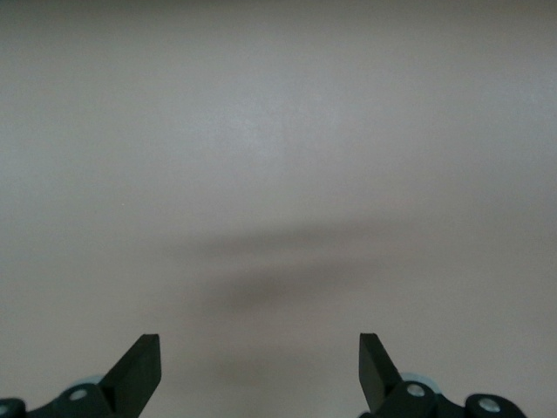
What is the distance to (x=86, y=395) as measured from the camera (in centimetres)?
10.3

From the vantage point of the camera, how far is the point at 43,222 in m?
0.553

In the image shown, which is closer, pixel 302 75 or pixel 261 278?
pixel 302 75

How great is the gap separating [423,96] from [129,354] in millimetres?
556

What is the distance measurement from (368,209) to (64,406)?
51.0cm

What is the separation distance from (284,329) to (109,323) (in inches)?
11.79

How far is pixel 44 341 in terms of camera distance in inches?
22.63

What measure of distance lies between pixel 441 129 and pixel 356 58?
0.592ft

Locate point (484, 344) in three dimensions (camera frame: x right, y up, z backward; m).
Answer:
(0.365, -0.240, -0.588)

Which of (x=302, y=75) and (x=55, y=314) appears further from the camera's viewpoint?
(x=55, y=314)

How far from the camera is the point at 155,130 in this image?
53.9cm

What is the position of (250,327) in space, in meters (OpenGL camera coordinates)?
(-0.048, -0.204, -0.578)

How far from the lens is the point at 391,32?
52.9 centimetres

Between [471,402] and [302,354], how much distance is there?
52.6 cm

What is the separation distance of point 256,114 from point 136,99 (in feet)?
0.626

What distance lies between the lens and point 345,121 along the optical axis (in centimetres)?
54.3

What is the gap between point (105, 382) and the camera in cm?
11.6

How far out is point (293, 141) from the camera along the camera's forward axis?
545 millimetres

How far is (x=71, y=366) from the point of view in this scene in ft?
1.904

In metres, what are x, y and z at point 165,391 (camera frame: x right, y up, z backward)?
(-0.199, -0.320, -0.587)
